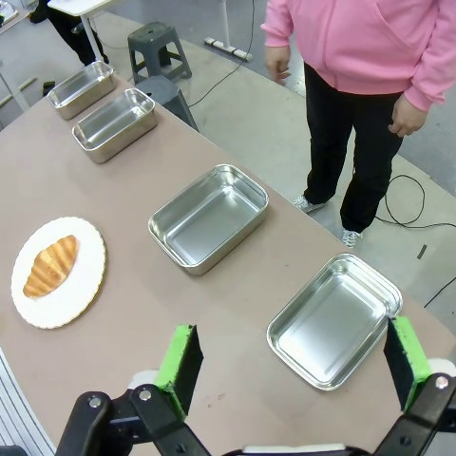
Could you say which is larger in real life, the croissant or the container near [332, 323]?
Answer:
The container.
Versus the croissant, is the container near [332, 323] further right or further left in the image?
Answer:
Right.
